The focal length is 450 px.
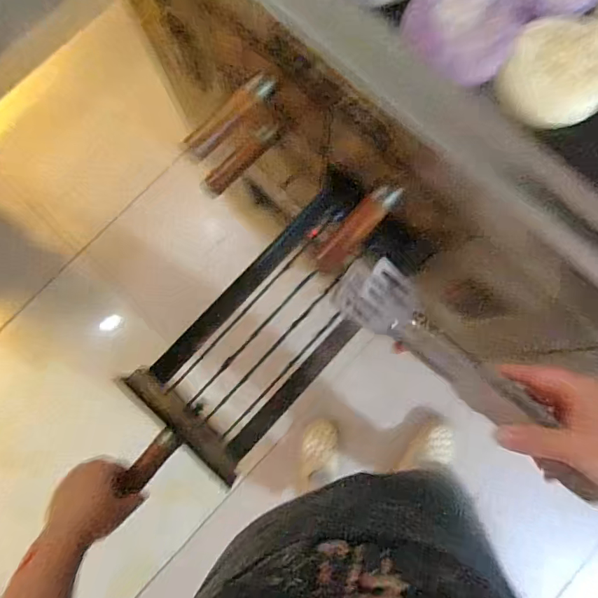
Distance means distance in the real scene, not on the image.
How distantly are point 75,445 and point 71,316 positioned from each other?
1.612 feet

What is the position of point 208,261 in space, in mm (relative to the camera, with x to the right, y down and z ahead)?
(-372, -154, 1858)

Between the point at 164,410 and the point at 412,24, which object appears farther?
the point at 164,410

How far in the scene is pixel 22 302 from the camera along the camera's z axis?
4.387ft

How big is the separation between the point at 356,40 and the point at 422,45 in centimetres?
5.9

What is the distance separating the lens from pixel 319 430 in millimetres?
1235

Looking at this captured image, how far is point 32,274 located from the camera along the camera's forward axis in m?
1.339

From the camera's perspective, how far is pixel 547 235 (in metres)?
0.420

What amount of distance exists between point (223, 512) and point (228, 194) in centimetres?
112.8

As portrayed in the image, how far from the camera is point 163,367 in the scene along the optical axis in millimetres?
624

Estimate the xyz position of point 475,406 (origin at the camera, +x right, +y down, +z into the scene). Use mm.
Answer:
(140, 85, 359)

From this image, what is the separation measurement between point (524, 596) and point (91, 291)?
5.290 feet

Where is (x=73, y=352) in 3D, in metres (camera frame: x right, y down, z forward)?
(-0.780, 0.185, 1.563)

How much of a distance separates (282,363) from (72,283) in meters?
1.077

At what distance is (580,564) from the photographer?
1.258 metres

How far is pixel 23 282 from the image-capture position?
132.5 centimetres

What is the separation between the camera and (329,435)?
4.005ft

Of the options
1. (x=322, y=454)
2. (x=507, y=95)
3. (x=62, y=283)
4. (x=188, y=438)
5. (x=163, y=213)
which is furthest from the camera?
(x=163, y=213)

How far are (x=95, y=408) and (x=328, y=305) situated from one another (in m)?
1.386

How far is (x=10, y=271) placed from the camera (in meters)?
1.300

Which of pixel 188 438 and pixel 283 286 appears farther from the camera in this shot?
pixel 283 286

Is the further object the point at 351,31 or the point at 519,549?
the point at 519,549

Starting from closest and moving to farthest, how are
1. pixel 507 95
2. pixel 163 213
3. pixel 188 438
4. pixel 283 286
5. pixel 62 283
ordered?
1. pixel 507 95
2. pixel 188 438
3. pixel 283 286
4. pixel 62 283
5. pixel 163 213
